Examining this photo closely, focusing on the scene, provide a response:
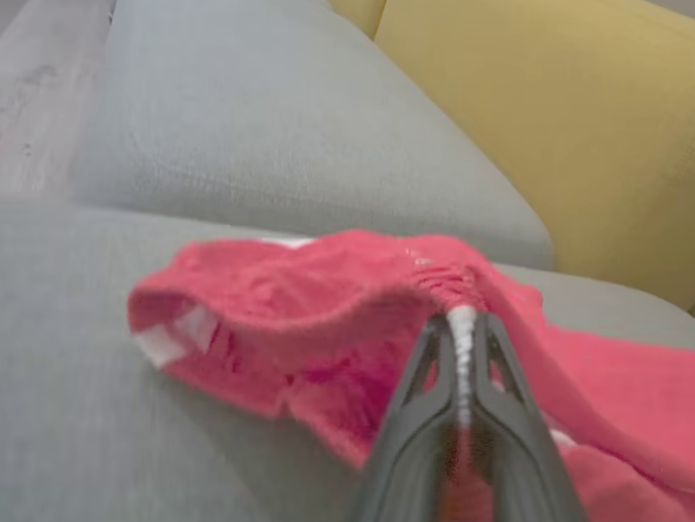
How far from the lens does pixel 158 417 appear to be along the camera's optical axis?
8.26 inches

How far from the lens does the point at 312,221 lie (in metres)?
0.526

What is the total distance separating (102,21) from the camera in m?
1.826

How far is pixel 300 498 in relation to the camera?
19.4 cm

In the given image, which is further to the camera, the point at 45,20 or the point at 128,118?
the point at 45,20

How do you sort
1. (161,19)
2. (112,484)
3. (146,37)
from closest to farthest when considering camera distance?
(112,484)
(146,37)
(161,19)

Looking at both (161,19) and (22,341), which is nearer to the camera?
(22,341)

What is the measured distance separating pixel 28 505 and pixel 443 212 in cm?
49.2

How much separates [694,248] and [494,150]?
1.309 feet

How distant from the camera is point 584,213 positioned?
70.9 cm

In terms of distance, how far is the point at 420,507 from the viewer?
0.062m

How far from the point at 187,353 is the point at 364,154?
41.7cm

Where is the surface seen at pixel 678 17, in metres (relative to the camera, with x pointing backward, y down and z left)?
(-0.684, -0.375, -0.495)

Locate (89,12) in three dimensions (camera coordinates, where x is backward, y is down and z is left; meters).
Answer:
(-1.849, -0.804, 0.821)

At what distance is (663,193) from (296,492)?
646 millimetres

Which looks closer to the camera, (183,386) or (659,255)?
(183,386)

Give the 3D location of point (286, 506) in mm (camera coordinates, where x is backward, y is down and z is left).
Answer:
(-190, 91, 22)

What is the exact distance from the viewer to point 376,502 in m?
0.062

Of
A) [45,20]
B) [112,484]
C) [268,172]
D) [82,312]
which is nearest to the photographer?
[112,484]

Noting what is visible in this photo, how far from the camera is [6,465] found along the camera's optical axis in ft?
0.593

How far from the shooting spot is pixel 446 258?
0.404 feet

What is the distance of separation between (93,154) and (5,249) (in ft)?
0.982

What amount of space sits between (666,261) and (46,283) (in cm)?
74.8
